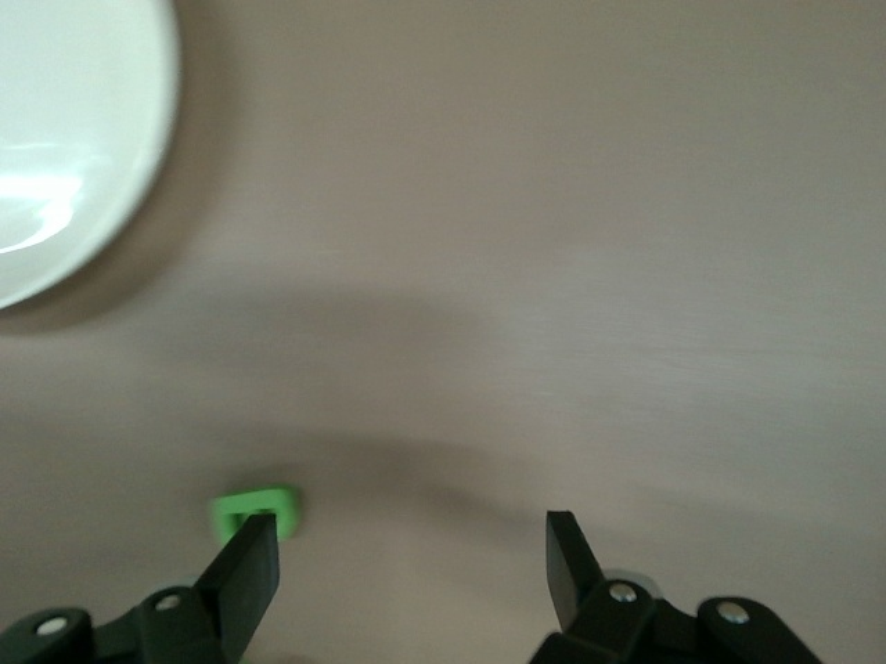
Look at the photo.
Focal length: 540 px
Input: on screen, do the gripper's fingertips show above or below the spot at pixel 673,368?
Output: Below
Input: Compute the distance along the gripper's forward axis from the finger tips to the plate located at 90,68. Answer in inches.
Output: Approx. 2.8 inches
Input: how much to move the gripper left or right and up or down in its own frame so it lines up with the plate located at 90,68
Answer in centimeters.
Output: Left 13.2 centimeters, up 16.0 centimeters
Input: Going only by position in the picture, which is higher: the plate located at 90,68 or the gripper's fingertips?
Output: The plate located at 90,68
